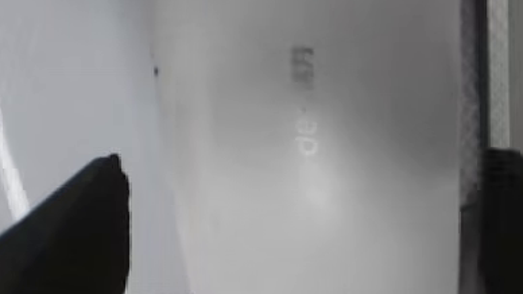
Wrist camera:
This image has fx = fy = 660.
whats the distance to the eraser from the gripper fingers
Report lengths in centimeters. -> 3.2
